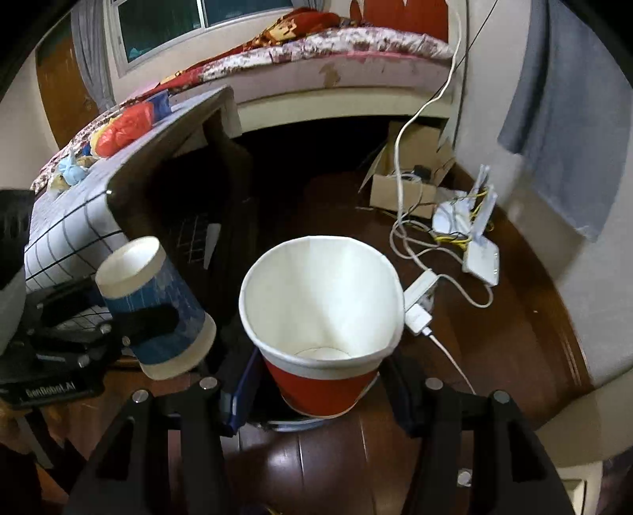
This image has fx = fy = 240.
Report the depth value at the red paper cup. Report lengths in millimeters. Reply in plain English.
Estimated at 76 mm.
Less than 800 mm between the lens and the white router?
Yes.
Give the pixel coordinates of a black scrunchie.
No black scrunchie in view, so I can't say.
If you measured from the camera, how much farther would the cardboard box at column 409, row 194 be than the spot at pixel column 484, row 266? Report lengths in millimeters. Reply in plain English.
Close to 123 mm.
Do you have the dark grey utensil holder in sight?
No.
